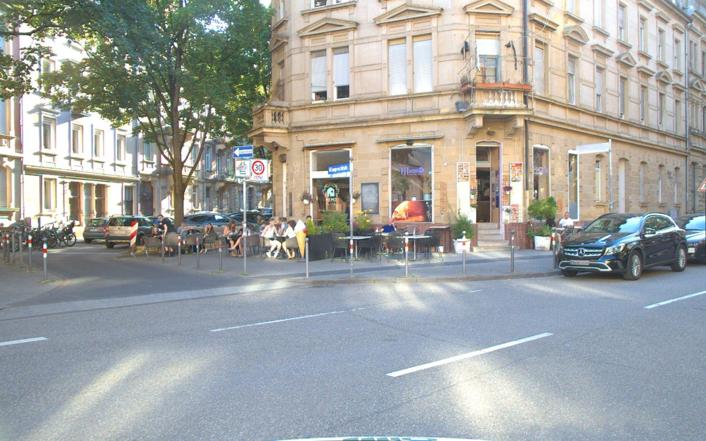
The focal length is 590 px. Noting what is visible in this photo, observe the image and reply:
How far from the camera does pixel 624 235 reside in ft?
45.6

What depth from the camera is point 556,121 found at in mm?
23381

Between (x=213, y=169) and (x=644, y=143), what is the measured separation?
39883 mm

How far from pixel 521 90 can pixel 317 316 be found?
46.6ft

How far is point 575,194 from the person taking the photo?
25499 mm

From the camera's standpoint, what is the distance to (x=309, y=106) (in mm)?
23931

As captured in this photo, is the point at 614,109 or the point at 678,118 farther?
the point at 678,118

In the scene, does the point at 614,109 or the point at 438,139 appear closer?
the point at 438,139

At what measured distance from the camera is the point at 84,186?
37.6m

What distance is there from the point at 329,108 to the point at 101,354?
58.3 feet

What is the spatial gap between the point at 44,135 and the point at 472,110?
28.1 meters

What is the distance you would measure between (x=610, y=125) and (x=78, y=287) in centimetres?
2396

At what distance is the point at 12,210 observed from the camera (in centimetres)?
3105

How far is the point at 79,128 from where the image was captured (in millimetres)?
37380

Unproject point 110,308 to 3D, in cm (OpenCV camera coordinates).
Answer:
(-465, 163, 1113)

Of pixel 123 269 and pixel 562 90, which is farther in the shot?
pixel 562 90

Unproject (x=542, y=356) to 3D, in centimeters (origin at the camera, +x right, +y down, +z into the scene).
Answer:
(197, 143, 637)

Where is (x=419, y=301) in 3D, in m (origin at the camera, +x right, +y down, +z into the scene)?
(1.10, 1.47, 10.80)

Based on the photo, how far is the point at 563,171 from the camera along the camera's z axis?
958 inches

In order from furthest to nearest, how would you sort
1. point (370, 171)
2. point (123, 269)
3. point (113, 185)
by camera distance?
point (113, 185) → point (370, 171) → point (123, 269)

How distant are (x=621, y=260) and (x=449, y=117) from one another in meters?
9.48

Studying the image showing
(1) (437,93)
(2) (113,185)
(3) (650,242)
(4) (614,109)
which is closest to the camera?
(3) (650,242)

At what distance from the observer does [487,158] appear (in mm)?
26954
